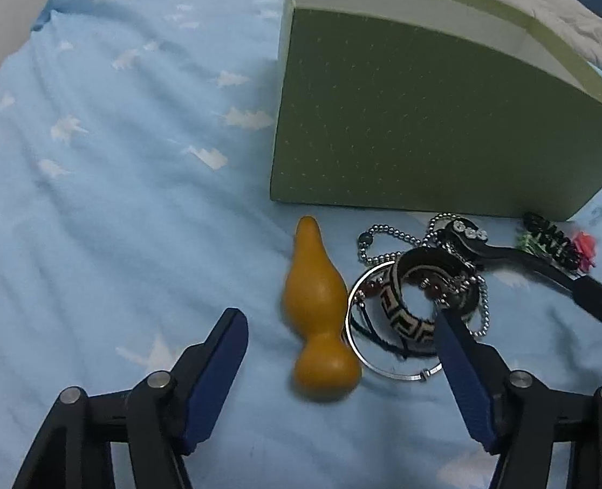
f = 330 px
- real distance the spot at pixel x=555, y=252 to the green box at pixel x=430, y=116: 136 millimeters
- viewer distance to the green box at pixel x=430, y=116: 134 millimeters
- the spot at pixel x=292, y=30 z distance from camera: 100 millimeters
- viewer distance to the spot at pixel x=441, y=351: 104 millimeters
